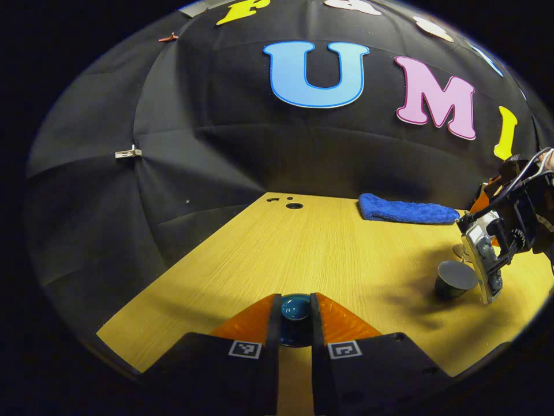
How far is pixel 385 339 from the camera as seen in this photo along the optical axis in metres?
0.055

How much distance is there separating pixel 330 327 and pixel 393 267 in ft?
0.910

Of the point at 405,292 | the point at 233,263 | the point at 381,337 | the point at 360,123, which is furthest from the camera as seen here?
the point at 360,123

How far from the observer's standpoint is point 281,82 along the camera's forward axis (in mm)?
473

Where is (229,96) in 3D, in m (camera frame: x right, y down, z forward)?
(-0.178, -0.444, 0.538)

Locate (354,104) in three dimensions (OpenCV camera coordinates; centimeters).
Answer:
(23.6, -37.8, 47.5)

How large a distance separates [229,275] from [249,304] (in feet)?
0.250

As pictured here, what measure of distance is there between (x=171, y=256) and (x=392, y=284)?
2.301ft

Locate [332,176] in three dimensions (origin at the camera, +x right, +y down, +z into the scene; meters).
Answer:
(0.203, -0.133, 0.660)

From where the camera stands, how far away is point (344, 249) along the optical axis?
1.194 ft

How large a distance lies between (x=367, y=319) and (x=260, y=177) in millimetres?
663

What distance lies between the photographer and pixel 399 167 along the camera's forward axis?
54.9cm

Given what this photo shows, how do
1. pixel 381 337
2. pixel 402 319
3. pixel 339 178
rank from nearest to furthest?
pixel 381 337 < pixel 402 319 < pixel 339 178

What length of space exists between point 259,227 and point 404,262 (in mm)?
354

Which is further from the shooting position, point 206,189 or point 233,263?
point 206,189

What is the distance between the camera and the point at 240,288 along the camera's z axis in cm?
25.3

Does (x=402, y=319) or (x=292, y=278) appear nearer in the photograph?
(x=402, y=319)

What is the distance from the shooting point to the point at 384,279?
25.6 cm

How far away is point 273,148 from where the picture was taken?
2.121ft

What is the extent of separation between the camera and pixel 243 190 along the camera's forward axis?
76.9 centimetres

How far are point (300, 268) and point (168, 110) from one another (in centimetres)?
73.6

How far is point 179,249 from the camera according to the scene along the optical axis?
2.101 feet

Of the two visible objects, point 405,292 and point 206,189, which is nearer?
point 405,292
